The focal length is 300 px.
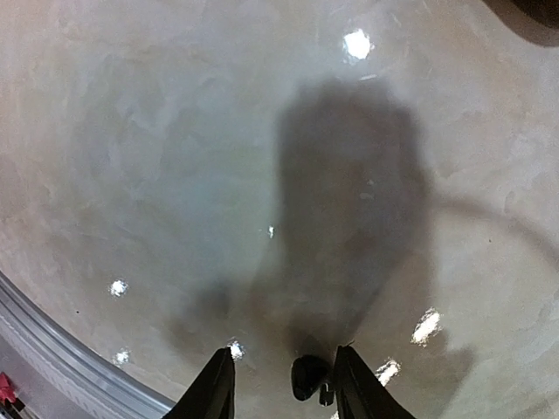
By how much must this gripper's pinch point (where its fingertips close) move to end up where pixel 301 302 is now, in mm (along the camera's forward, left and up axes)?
(1, -6, 22)

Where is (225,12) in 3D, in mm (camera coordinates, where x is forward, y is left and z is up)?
(69, 15, 54)

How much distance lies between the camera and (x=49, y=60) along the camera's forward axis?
0.283 ft

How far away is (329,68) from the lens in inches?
2.70

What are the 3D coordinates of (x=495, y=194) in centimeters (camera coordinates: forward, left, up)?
(6.8, -6.0, 0.4)

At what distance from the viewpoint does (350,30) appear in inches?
2.52

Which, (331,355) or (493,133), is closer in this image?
(493,133)

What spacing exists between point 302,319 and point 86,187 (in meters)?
0.10

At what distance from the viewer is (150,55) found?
3.05 inches

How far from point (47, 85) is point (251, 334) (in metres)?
0.13

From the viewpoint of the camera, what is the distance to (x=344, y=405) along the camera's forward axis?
77 millimetres

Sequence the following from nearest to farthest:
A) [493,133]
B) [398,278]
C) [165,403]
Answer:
[493,133] → [398,278] → [165,403]

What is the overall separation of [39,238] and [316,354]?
149mm

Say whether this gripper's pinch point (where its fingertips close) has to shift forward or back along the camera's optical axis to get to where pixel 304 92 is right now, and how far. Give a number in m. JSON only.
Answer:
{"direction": "back", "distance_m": 0.021}

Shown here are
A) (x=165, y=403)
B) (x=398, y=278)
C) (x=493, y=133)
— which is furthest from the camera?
(x=165, y=403)

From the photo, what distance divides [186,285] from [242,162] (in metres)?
0.05

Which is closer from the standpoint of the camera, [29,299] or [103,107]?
[103,107]

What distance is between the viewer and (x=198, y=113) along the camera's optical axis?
0.08 metres

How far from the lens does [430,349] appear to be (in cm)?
9.0

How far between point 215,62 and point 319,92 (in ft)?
0.10

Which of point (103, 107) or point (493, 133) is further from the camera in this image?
point (103, 107)

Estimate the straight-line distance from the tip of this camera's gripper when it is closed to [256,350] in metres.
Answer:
0.02

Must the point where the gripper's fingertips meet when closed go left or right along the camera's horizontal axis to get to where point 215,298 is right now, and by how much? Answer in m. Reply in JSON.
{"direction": "left", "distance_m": 0.025}

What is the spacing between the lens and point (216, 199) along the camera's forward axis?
8.8 centimetres

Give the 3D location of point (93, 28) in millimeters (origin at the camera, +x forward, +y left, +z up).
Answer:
(78, 66, 64)

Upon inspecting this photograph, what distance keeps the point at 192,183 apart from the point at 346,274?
5.4cm

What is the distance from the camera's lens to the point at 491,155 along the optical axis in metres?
0.07
